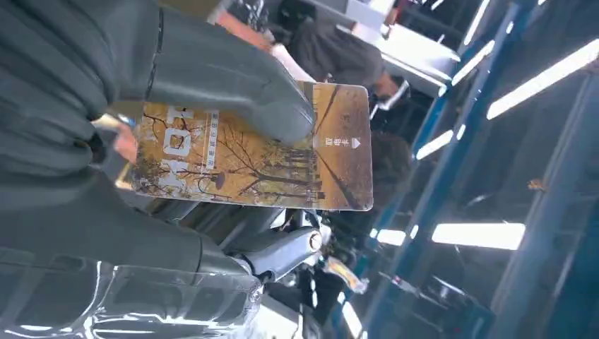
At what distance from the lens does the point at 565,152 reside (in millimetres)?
1977

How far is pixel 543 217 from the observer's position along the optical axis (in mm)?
1904

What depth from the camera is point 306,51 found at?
80.08 inches

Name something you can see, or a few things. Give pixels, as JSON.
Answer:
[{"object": "card", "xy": [282, 159]}]

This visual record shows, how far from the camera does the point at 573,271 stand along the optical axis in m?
1.715

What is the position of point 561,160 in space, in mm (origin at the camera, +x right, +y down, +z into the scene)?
(1705, -74, 1968)

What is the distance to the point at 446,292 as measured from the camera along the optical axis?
6.113 feet

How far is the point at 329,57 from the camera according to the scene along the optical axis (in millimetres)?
1989

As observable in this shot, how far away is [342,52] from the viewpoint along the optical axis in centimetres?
196.9

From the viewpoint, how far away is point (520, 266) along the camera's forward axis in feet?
6.079
